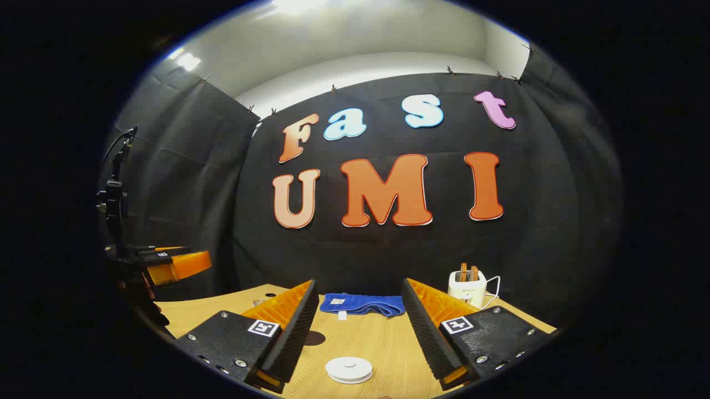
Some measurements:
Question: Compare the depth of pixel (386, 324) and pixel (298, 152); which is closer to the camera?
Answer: Pixel (386, 324).

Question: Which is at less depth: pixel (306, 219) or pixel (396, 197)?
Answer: Pixel (396, 197).

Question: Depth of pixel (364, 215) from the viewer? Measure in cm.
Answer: 70.9 cm.

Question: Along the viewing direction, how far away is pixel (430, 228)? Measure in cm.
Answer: 61.0 cm.

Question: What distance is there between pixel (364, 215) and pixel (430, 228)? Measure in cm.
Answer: 26.5 cm.

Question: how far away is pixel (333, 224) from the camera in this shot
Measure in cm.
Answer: 75.1 cm.

